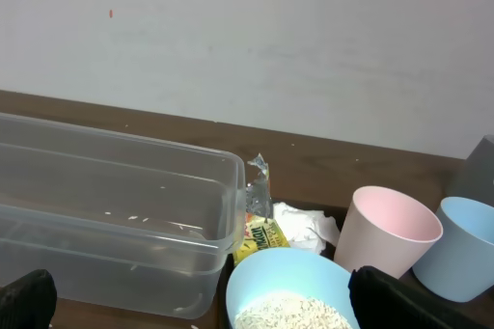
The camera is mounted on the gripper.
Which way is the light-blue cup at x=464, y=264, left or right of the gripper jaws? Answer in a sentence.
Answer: To bring the tool in line with the light-blue cup at x=464, y=264, nudge it right.
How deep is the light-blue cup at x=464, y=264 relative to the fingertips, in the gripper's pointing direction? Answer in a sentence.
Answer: The light-blue cup at x=464, y=264 lies ahead of the gripper tips, along the gripper axis, by 144 millimeters.
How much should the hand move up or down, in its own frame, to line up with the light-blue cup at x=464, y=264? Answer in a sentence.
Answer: In the end effector's frame, the vertical correction needed to align with the light-blue cup at x=464, y=264 is 124 millimeters down.
